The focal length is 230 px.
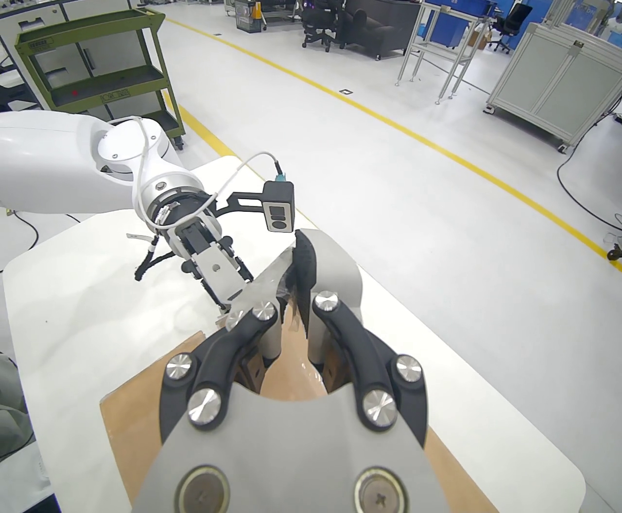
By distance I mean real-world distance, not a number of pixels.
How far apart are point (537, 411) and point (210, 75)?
144.23 inches

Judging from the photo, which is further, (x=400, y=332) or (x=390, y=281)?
(x=390, y=281)

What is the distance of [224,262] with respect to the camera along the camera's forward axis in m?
0.170

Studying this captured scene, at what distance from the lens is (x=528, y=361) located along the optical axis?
983mm

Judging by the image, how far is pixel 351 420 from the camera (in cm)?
5.5

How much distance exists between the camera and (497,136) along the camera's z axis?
2.292m

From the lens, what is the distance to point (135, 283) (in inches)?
17.20

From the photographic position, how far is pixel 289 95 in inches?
91.52

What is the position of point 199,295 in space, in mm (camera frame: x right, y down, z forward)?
(-197, 89, 430)

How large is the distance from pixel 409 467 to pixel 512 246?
1.872 meters

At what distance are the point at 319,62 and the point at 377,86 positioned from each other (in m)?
0.897

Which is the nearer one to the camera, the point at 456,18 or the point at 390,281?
the point at 390,281

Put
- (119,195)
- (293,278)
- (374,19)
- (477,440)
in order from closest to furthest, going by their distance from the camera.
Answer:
(293,278), (119,195), (477,440), (374,19)

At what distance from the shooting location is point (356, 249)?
4.222ft

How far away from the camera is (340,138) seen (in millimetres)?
1940

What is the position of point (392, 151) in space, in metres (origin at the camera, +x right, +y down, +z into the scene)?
(0.726, -0.801, 1.895)

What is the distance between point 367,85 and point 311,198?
6.943ft

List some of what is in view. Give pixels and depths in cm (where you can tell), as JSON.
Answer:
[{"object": "green cart", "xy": [97, 63], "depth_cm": 117.7}, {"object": "tape strip", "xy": [295, 320]}]
